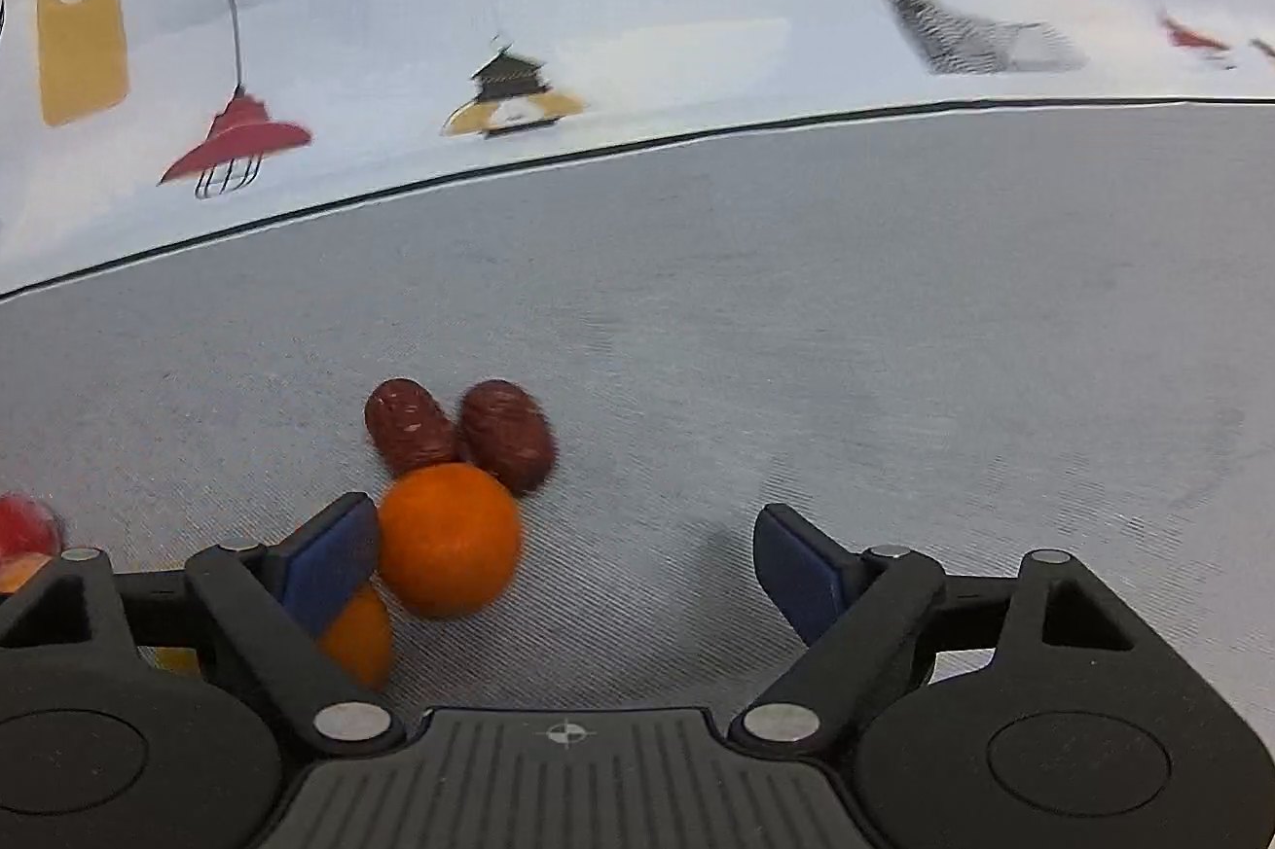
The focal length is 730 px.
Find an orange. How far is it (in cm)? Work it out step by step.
Pixel: (448, 520)
Endpoints: (450, 463), (450, 618)
Apparent size = 618 - 463 = 155 px
Real size ≈ 3.5 cm
Depth = focal length · real size / apparent size = 730 · 3.5 / 155 = 16.5 cm
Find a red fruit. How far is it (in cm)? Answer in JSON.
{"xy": [16, 524], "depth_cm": 16.5}
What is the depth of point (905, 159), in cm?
26.6
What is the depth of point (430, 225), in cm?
26.3
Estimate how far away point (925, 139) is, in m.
0.275
